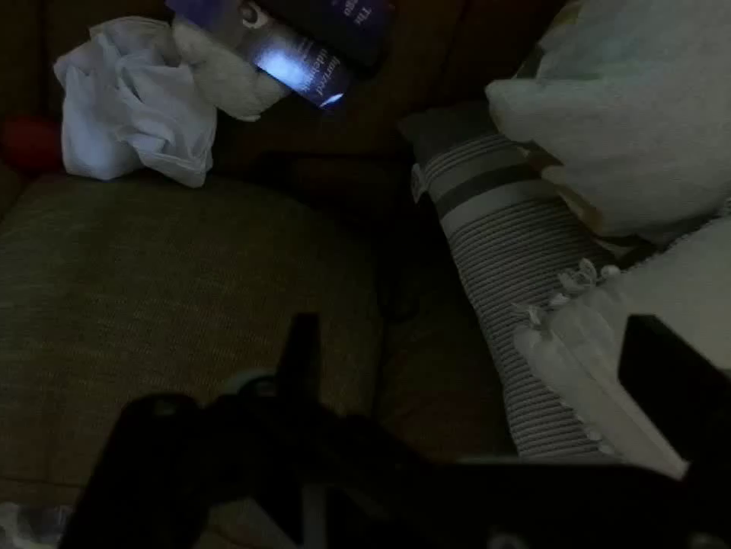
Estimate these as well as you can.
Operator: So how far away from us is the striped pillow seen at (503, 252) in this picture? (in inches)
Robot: Around 25.3 in.
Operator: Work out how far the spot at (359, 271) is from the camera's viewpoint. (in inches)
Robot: It's about 29.9 in away.
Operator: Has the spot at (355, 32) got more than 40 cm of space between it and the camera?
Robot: Yes
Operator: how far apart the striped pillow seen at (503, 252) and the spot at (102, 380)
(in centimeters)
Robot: About 45.7 cm apart.
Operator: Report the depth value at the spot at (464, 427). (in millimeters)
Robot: Approximately 649 mm.
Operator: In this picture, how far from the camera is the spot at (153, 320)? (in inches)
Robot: It's about 23.9 in away.
